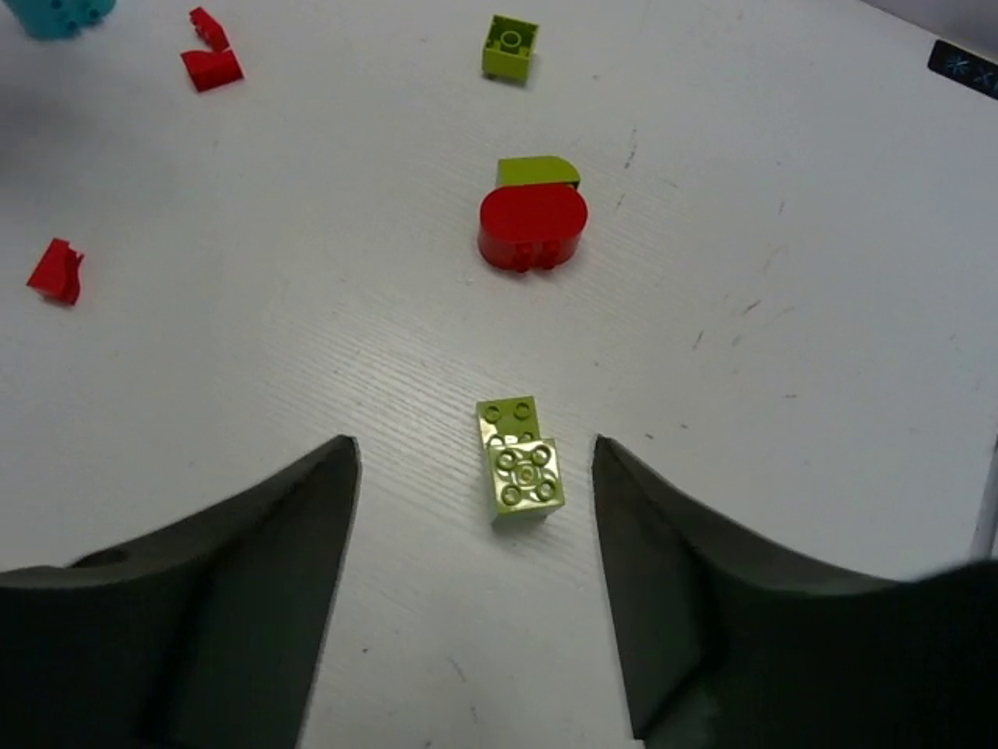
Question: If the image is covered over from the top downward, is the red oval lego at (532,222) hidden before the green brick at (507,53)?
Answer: No.

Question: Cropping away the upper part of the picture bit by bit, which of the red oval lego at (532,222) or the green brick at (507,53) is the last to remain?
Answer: The red oval lego.

